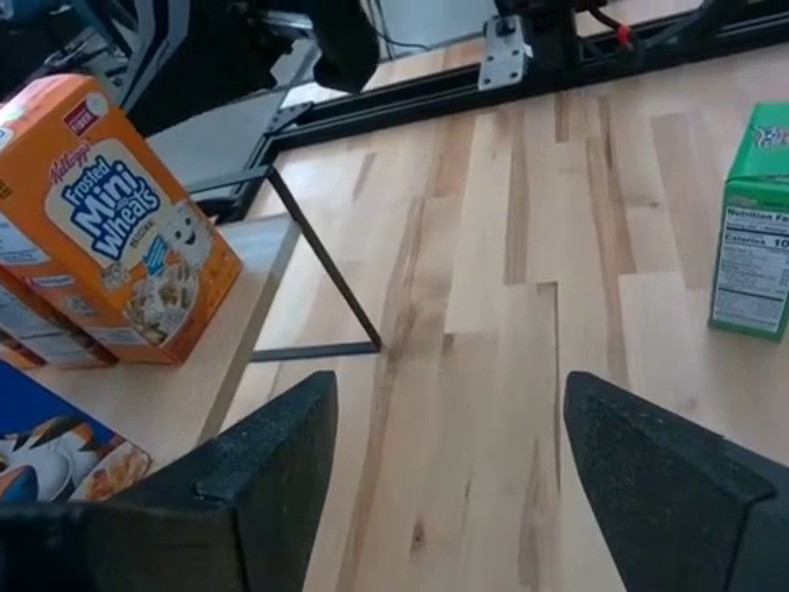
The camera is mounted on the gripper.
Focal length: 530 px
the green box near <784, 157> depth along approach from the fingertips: 17.3 centimetres
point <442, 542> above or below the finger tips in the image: below
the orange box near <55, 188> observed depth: 21.1 centimetres
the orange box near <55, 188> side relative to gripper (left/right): left
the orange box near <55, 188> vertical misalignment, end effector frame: up by 2.6 centimetres
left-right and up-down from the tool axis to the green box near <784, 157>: right by 17.7 centimetres, up by 3.3 centimetres
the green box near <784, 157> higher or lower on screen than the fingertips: higher
